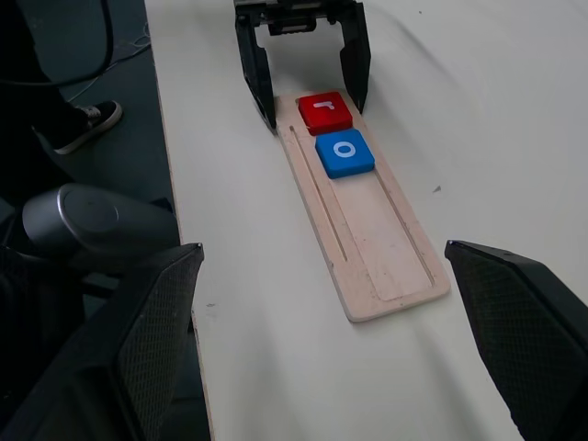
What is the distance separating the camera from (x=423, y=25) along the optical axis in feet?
1.020

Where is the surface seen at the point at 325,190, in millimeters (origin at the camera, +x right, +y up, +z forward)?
(22, 18, 216)

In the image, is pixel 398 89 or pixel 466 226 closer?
pixel 466 226

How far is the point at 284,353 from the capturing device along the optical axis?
0.177m

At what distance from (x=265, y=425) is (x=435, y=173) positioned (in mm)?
173

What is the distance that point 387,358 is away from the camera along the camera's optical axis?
0.570 feet

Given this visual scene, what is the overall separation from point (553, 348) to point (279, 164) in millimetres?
189

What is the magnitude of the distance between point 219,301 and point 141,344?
12.9cm

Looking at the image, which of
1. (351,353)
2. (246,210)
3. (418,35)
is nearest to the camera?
(351,353)

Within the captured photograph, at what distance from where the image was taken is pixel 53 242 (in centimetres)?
32.4

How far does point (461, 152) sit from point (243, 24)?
169mm

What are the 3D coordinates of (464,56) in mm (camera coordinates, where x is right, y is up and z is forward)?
(141, 132, 289)

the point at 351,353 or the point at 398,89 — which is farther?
the point at 398,89

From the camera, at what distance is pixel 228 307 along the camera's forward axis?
0.621 feet

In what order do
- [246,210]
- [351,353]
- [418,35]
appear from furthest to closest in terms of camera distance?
1. [418,35]
2. [246,210]
3. [351,353]

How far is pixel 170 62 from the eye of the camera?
291 millimetres

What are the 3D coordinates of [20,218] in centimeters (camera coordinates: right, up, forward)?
(-24.3, 0.2, 32.4)

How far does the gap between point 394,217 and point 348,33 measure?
14.2cm

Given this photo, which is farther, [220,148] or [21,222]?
[21,222]

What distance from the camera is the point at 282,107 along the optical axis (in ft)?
0.829

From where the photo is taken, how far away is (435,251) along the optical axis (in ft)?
0.658

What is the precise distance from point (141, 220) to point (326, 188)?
0.261 meters

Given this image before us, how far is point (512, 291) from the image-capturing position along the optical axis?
0.074 metres
